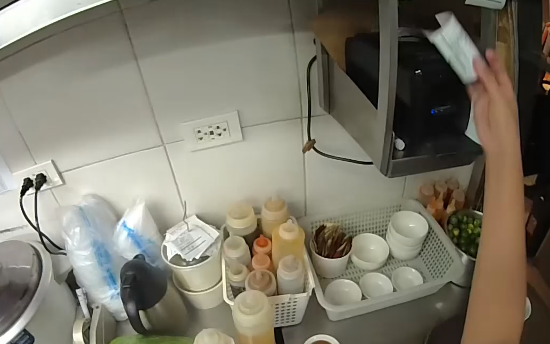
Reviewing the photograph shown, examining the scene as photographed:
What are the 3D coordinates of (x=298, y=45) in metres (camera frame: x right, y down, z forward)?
(0.056, -0.254, 0.625)

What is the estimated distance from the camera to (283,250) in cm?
65.4

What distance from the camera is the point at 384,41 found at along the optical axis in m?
0.36

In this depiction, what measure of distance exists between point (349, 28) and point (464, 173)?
2.072 feet

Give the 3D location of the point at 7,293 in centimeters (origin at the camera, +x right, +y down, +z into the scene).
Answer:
(-57.4, 24.8, 49.8)

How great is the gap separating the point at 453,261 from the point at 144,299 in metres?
0.73

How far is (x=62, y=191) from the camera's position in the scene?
2.167 ft

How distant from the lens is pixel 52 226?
684mm

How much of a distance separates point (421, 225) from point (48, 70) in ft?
3.08

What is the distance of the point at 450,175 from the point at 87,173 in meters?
1.02

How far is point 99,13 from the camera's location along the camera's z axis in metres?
0.48

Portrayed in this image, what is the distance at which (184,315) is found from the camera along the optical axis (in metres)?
0.69

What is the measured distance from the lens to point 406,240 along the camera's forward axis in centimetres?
80.7

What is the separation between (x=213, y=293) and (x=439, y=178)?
2.411ft

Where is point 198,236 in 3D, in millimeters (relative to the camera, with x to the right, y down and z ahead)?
(-158, 133, 661)

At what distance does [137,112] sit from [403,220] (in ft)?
2.27

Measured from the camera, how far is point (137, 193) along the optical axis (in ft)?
2.34

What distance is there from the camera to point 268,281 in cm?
61.9
